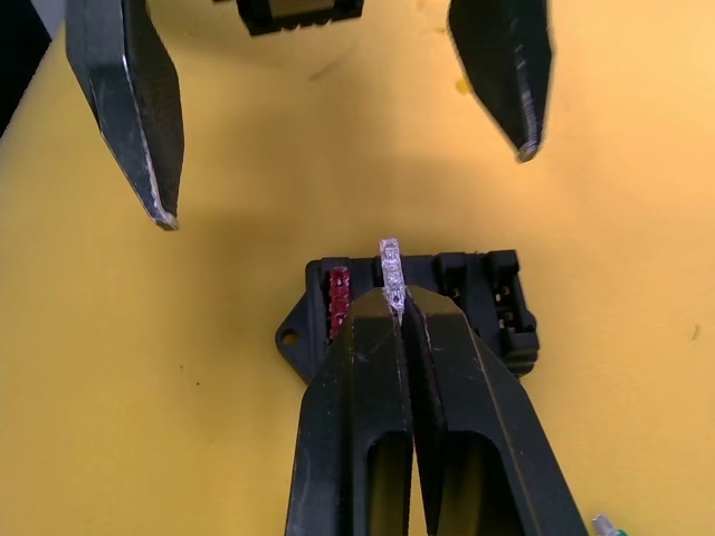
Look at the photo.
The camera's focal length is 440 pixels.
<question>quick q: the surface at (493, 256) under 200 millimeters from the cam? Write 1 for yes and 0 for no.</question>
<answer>1</answer>
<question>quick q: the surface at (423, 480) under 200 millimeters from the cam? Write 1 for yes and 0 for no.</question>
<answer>1</answer>
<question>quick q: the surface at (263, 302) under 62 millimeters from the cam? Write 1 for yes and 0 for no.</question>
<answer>0</answer>
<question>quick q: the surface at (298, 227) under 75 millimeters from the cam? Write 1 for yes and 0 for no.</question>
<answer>0</answer>
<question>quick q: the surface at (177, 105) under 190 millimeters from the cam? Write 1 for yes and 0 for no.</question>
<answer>1</answer>
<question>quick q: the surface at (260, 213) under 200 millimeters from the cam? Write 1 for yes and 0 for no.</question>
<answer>1</answer>
